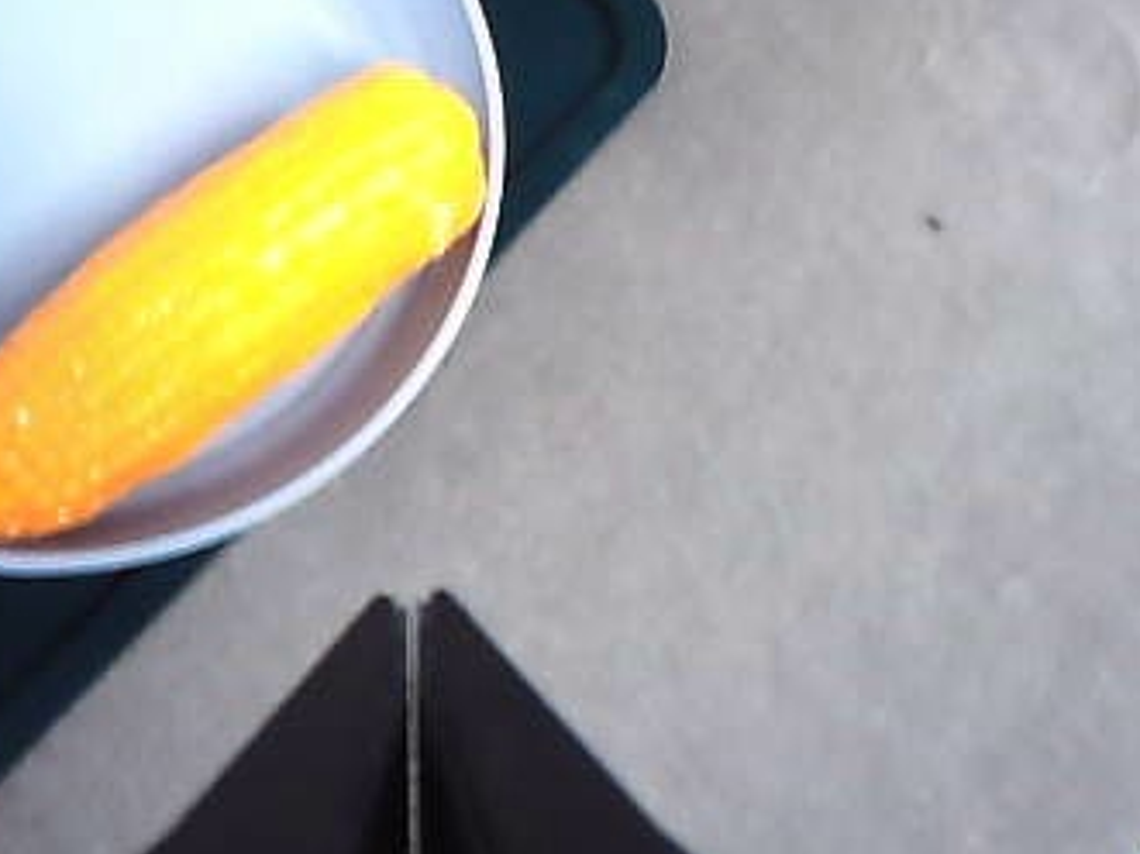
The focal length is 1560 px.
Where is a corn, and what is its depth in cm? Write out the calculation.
Location: (270, 256)
Opposite edges: (131, 221), (266, 391)
Size in the image = sqrt((266 - 131)**2 + (391 - 221)**2) = 217 px
Physical size ~ 4.7 cm
Depth = focal length * physical size / size in the image = 1560 * 4.7 / 217 = 33.8 cm
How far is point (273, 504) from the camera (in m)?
0.318
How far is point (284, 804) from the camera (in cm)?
8.8
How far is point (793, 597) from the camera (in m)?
0.372
